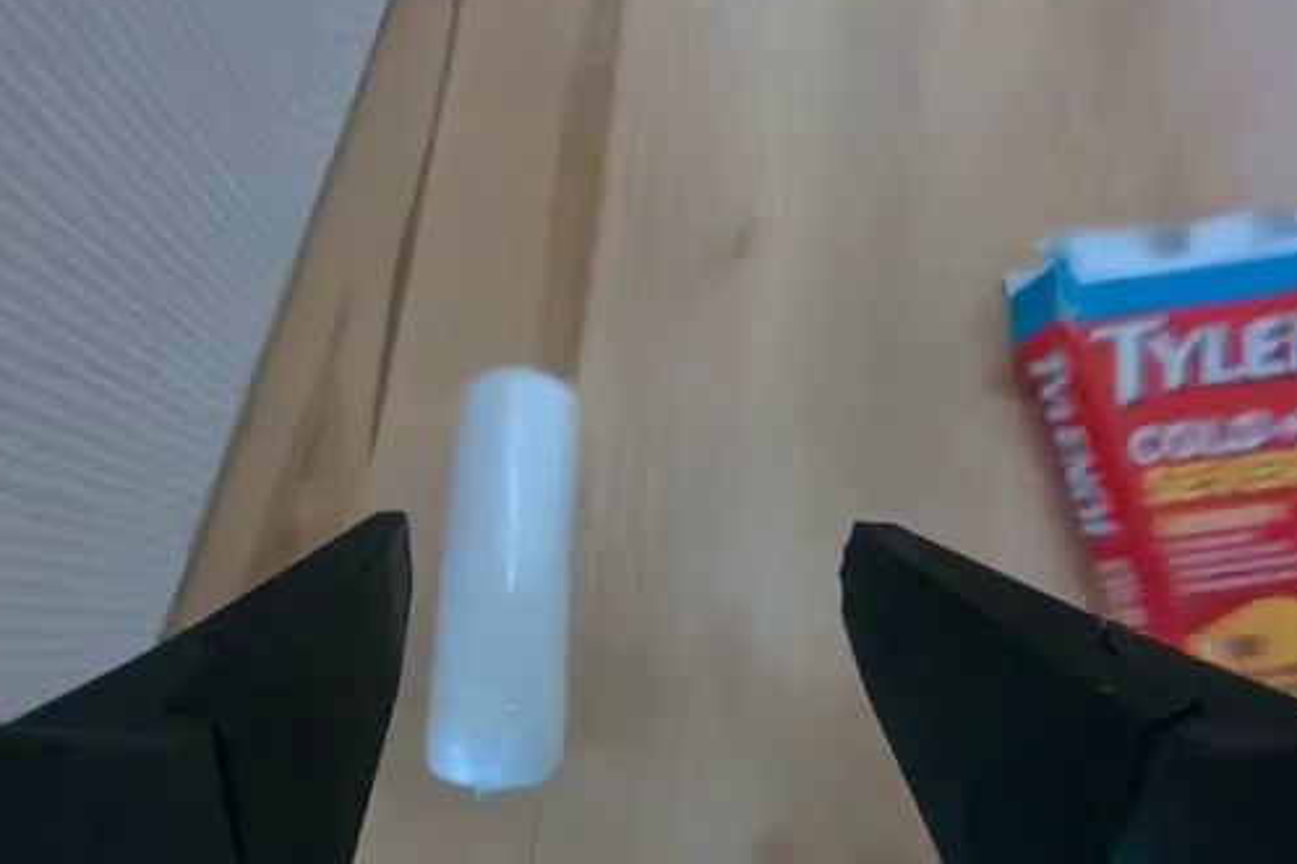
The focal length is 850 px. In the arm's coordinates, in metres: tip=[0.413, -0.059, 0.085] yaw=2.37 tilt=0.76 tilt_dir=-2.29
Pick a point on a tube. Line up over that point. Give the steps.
Tube: pixel (502, 575)
Going straight down, the gripper lands at: (619, 642)
Offset right in the picture: about -0.025 m
Offset up in the picture: about 0.012 m
Picture right, in the arm's axes = (cos(yaw), sin(yaw)) = (cos(2.37), sin(2.37)) = (-0.717, 0.697)
Picture up, in the arm's axes = (-sin(yaw), cos(yaw)) = (-0.697, -0.717)
Move = offset right * picture right + offset up * picture up = -0.025 * (-0.717, 0.697) + 0.012 * (-0.697, -0.717) = (0.010, -0.026) m
New position = tip + move = (0.413, -0.059) + (0.010, -0.026) = (0.423, -0.085) m
Distance to move = sqrt(0.010^2 + (-0.026)^2) = 0.028 m
Lined up already (within 0.02 m)? 0.028 >= 0.02, so no
